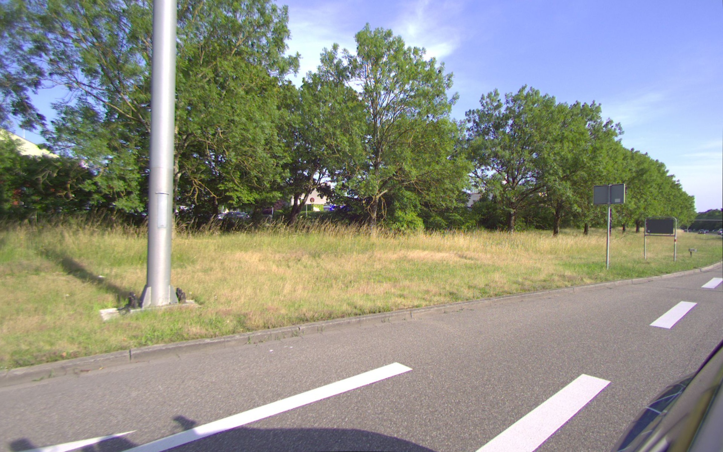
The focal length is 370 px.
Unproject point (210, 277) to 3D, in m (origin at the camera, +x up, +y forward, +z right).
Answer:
(-1.22, 8.52, -3.33)

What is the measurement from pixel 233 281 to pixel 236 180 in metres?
10.8

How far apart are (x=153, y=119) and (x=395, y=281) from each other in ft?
19.1

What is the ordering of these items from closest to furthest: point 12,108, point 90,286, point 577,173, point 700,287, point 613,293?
1. point 90,286
2. point 613,293
3. point 700,287
4. point 12,108
5. point 577,173

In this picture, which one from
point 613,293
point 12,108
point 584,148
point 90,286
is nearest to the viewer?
point 90,286

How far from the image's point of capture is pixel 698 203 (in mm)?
66782

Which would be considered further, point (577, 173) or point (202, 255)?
point (577, 173)

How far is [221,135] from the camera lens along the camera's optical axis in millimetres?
10962

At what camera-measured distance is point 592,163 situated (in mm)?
25031

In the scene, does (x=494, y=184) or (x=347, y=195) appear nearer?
(x=494, y=184)

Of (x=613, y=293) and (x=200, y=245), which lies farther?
(x=200, y=245)

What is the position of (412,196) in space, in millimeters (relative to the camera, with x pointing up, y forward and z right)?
(1752, 26520, 3964)

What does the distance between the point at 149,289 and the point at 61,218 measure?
19.1 m

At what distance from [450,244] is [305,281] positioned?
9251 millimetres

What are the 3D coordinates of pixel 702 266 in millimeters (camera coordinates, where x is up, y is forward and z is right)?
(-1564, 13560, 12561)

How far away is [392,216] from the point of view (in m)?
25.1

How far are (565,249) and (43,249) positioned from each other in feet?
69.6

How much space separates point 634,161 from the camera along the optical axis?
39.2 metres

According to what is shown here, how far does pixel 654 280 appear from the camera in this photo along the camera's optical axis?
412 inches

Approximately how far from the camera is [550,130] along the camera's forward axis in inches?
1012

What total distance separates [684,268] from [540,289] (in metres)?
8.34

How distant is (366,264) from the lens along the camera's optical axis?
11159 mm

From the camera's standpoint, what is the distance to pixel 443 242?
16686 mm
